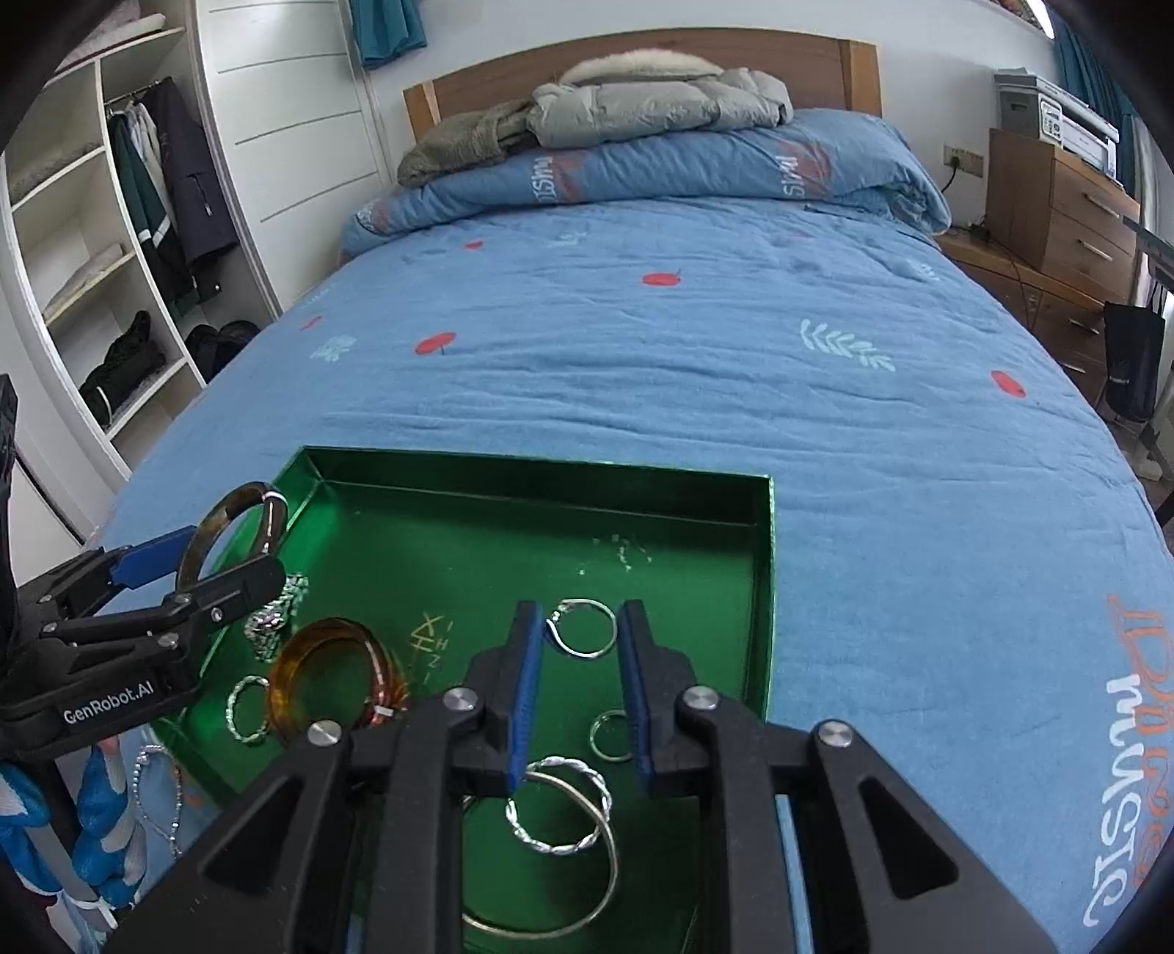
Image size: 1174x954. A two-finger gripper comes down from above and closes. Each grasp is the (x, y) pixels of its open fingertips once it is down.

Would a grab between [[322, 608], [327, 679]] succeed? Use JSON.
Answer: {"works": true}

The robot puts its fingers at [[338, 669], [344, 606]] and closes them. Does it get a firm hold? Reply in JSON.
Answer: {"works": true}

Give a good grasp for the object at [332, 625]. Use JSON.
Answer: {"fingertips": [[291, 761], [339, 616]]}

